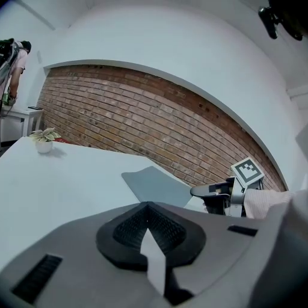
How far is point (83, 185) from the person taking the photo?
0.602ft

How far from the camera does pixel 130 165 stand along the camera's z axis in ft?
1.47

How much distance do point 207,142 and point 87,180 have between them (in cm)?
88.7

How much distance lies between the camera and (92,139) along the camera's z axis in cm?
76.4

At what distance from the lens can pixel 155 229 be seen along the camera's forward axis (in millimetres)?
87

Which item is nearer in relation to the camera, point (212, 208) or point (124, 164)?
point (212, 208)

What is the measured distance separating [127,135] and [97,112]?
0.39 metres

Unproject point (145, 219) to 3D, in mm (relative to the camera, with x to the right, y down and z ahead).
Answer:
(-9, 80, 96)

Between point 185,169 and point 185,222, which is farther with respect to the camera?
point 185,169

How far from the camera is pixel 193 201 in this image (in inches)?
14.89

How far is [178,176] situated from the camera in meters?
0.81

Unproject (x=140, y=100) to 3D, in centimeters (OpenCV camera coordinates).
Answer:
(-11.0, -46.3, 71.6)

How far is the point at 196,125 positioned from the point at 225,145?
14.24 inches

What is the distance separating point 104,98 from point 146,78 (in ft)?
1.42

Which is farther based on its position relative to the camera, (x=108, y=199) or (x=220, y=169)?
(x=220, y=169)

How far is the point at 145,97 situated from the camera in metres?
0.71

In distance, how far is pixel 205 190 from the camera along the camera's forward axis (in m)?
0.22
